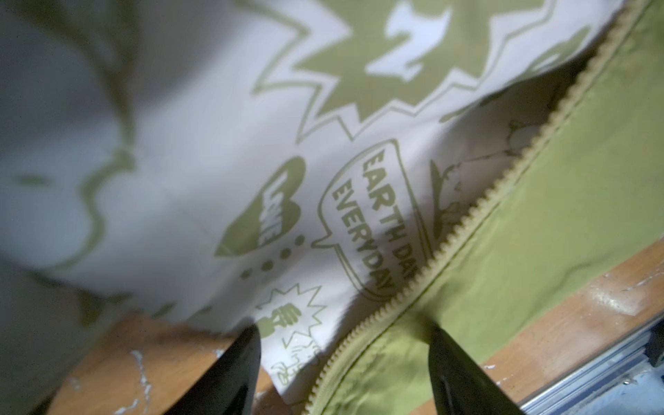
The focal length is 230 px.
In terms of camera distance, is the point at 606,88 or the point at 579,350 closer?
the point at 606,88

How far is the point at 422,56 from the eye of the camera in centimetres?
5.2

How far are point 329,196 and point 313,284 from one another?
3.4 cm

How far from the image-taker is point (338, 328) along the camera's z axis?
0.335 ft

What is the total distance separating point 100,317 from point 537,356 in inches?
10.74

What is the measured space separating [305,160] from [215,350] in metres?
0.087

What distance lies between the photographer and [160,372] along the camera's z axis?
0.308 feet

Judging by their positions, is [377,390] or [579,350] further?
[579,350]

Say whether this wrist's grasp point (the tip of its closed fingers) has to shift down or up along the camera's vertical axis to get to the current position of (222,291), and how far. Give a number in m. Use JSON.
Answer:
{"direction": "up", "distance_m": 0.025}

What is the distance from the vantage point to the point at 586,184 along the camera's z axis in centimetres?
9.3

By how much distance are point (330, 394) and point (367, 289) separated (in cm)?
5.5

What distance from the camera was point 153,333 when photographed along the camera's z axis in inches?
3.39

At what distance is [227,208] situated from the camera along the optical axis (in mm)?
65

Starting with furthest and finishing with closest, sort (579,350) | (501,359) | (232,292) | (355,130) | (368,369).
(579,350), (501,359), (368,369), (232,292), (355,130)

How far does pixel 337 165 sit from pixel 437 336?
0.244ft

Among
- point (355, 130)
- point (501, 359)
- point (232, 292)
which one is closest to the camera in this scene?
point (355, 130)

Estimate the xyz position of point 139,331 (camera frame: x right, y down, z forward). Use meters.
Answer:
(-0.074, 0.040, 0.084)

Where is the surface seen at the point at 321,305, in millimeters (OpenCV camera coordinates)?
(-9, 35, 94)

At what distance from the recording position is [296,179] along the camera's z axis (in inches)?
2.63

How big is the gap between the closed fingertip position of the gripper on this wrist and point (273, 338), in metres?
0.028

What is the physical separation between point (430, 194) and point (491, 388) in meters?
0.057

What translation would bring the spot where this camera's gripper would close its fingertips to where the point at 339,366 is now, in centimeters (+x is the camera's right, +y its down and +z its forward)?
(-0.1, 1.5, 1.1)

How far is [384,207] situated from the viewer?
8.0cm

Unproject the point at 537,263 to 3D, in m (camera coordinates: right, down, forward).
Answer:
(0.090, 0.022, 0.108)

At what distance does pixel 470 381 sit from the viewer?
0.069 meters

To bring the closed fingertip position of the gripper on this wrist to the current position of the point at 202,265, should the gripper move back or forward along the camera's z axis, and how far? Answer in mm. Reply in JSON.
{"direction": "back", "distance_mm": 21}
